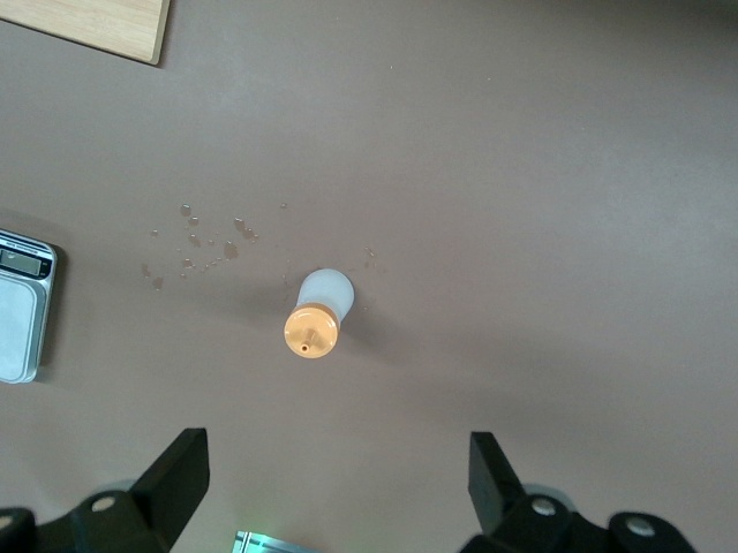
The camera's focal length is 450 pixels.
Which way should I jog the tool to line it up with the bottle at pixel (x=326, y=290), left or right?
Left for the bottle at pixel (x=326, y=290).
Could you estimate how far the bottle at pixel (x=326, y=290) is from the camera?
51 cm or so.
